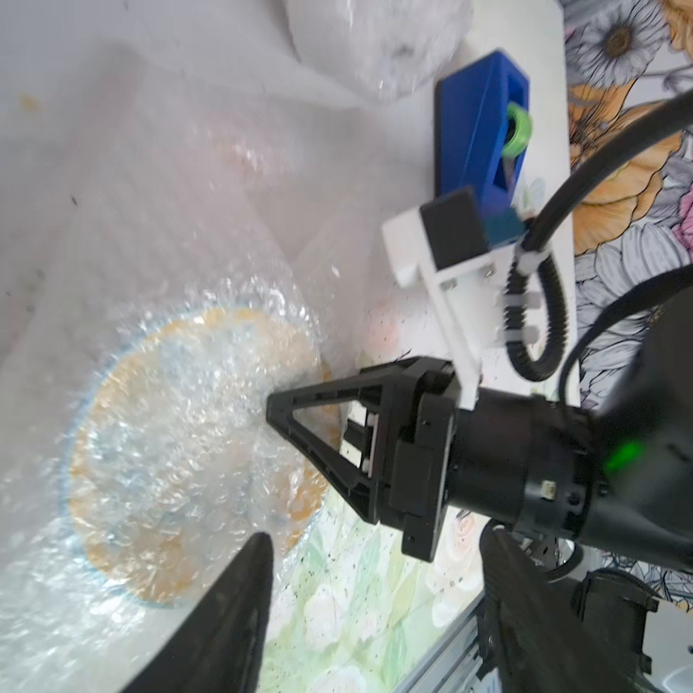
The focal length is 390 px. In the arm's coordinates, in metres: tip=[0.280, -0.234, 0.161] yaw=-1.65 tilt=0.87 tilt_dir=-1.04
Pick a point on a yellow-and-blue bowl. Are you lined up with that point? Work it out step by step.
Yellow-and-blue bowl: pixel (197, 457)
Going straight down, the gripper lands at: (197, 445)
Gap right in the image ≈ 0.000 m
Gap up in the image ≈ -0.006 m
Image right, in the arm's axes = (cos(yaw), sin(yaw)) = (cos(-1.65), sin(-1.65)) = (-0.079, -0.997)
Image up, in the arm's axes = (-sin(yaw), cos(yaw)) = (0.997, -0.079)
Move = gap right × image right + gap up × image up = 0.000 × (-0.079, -0.997) + (-0.006) × (0.997, -0.079) = (-0.006, 0.000) m
Target = tip + move = (0.280, -0.234) + (-0.006, 0.000) = (0.274, -0.234) m
Distance to move = √((-0.006)² + 0.000²) = 0.006 m
Lined up (within 0.02 m)? 0.006 < 0.02, so yes
